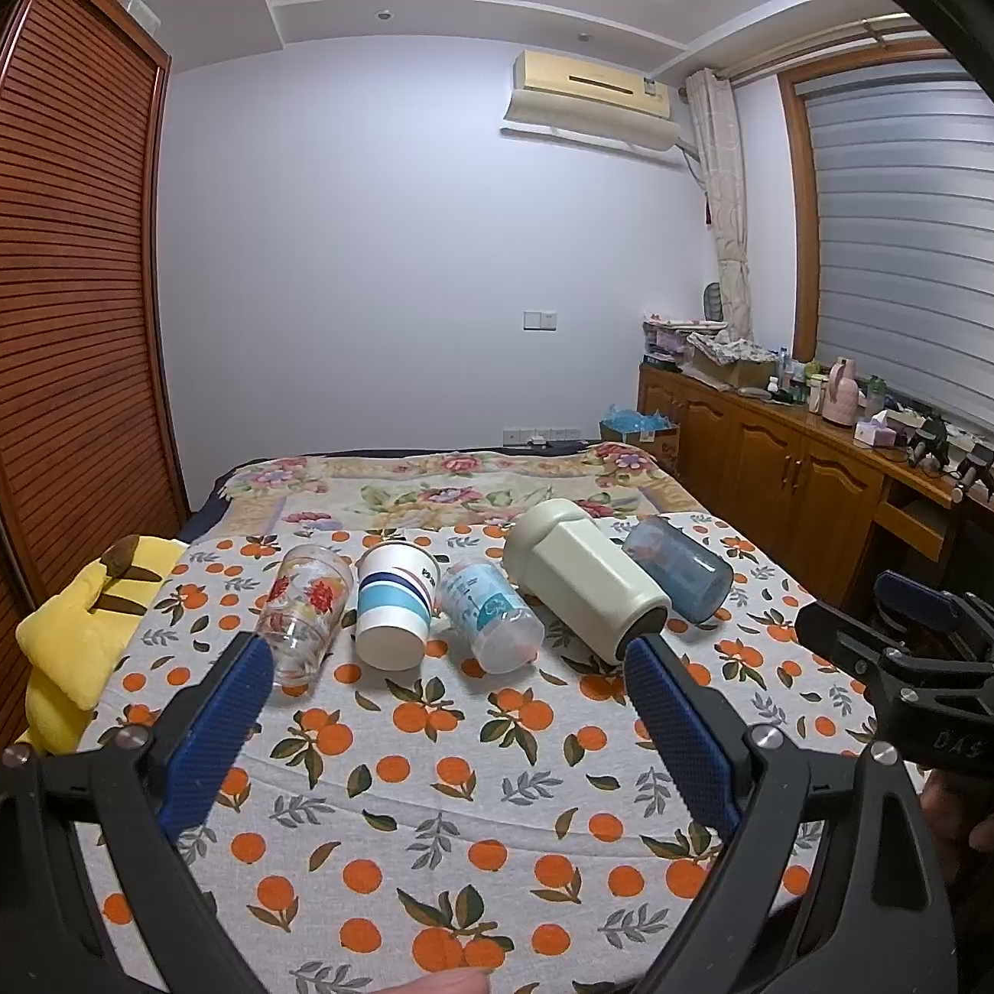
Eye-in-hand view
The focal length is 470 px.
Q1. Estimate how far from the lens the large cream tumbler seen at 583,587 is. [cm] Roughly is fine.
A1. 34cm

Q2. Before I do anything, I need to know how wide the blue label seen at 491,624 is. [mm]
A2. 51mm

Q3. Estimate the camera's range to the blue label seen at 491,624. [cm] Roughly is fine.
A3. 32cm

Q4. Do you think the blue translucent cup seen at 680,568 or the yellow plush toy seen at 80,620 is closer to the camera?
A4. The blue translucent cup

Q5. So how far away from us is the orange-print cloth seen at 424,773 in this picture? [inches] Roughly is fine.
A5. 10in

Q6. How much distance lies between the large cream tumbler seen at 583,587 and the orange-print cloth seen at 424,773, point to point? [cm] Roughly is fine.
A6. 17cm

